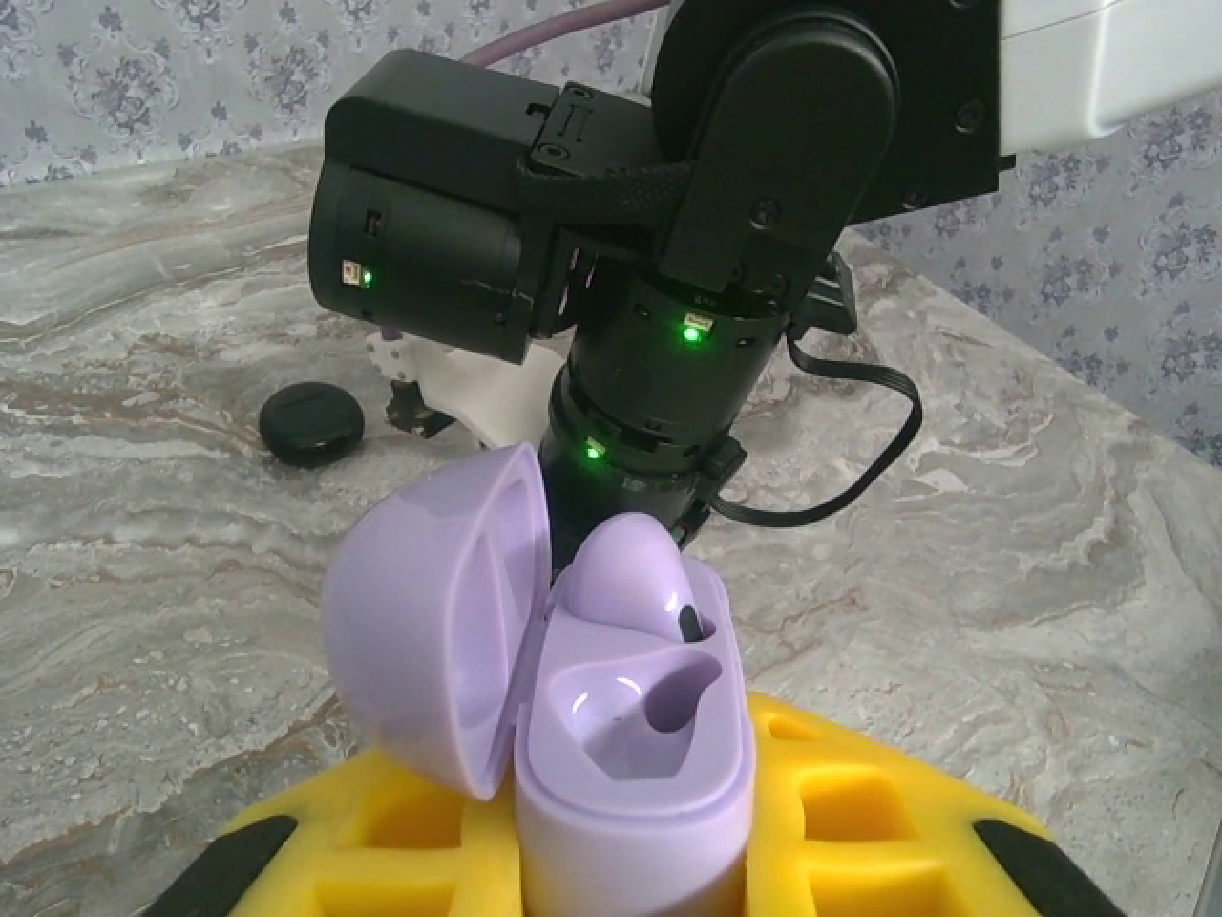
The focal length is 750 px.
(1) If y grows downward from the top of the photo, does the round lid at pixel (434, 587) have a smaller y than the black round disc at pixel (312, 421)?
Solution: No
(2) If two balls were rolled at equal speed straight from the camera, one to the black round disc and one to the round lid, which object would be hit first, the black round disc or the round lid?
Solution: The round lid
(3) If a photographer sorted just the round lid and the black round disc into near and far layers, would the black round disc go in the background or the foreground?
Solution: The background
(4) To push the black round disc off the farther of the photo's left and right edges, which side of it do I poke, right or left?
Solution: Left
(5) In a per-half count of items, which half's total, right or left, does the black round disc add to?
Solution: Left
